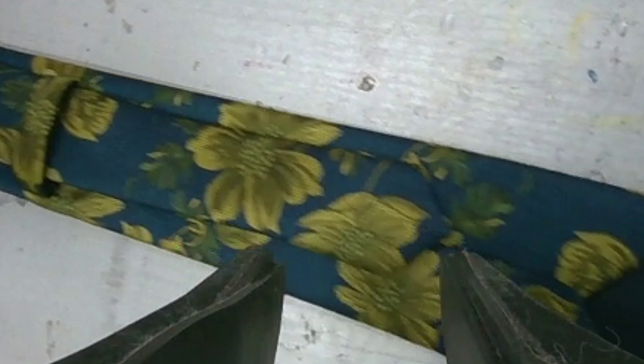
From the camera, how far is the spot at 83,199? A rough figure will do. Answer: Roughly 0.25 m
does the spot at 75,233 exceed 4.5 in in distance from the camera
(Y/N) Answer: Y
